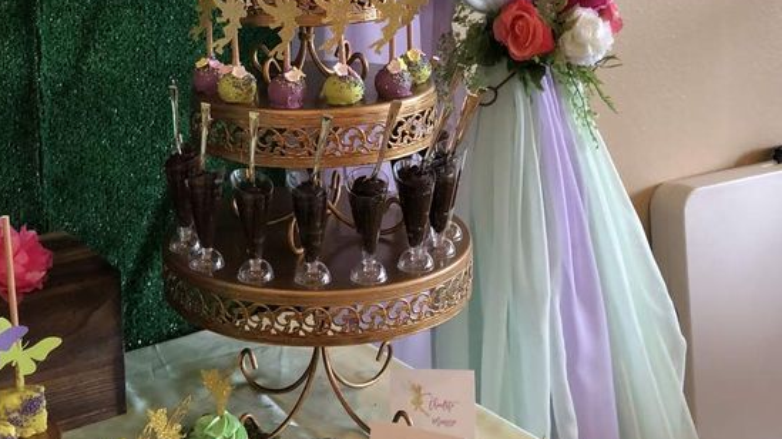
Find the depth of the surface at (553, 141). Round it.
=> 201 centimetres
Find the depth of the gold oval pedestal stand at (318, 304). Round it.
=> 153 centimetres
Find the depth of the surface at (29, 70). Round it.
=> 188 centimetres
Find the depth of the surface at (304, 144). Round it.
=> 156 centimetres
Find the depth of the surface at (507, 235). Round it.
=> 200 centimetres
